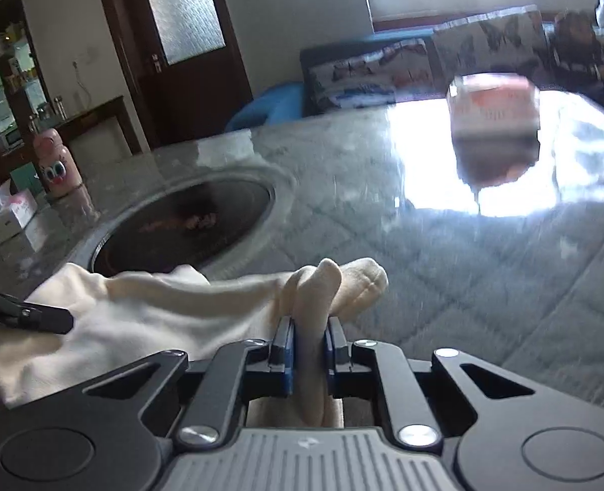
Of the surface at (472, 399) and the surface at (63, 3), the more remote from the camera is the surface at (63, 3).
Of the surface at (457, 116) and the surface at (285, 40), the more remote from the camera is the surface at (285, 40).
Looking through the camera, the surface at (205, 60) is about 2.2 metres away.
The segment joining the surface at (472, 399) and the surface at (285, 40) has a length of 2.2 metres.
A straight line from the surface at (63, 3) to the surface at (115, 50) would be 0.7 metres long.
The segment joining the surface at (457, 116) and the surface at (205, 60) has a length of 2.3 metres.
